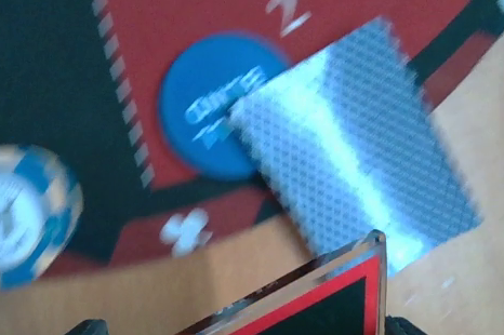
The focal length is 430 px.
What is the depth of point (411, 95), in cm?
14.7
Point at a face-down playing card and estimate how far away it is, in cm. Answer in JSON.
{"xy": [358, 147], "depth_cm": 15.0}
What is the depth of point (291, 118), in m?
0.144
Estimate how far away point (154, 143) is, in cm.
14.6
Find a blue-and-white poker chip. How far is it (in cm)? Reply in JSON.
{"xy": [2, 214], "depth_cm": 12.3}
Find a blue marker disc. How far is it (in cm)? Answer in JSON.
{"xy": [208, 105], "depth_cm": 14.4}
